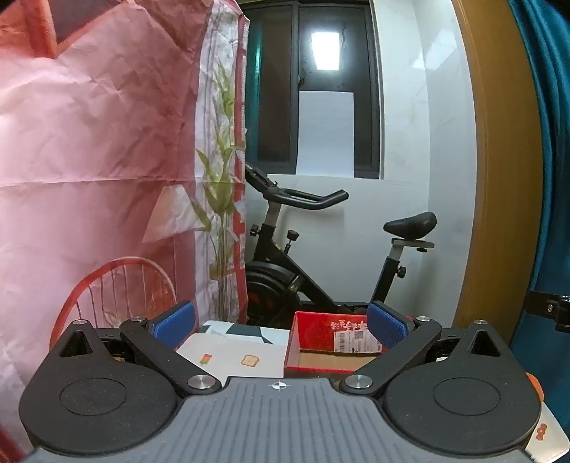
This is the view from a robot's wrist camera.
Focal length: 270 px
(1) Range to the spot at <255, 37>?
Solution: 57.9 in
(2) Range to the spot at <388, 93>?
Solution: 47.9 in
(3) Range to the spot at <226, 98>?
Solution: 31.8 in
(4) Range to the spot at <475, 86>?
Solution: 24.9 in
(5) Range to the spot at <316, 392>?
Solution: 2.2 in
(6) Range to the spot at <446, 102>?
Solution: 37.2 in
